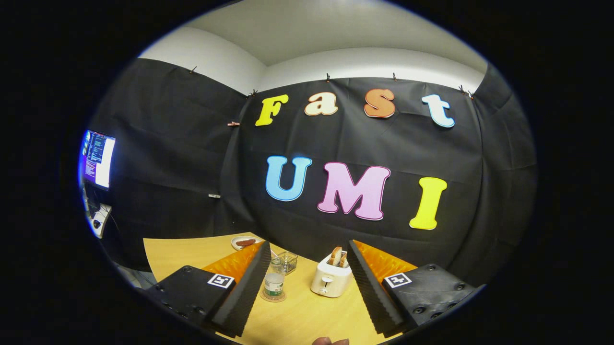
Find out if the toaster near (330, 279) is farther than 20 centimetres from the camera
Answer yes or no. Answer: Yes
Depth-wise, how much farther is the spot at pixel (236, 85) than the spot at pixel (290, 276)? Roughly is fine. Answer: 77 centimetres
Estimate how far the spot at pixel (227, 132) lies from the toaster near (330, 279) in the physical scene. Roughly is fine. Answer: 146 centimetres
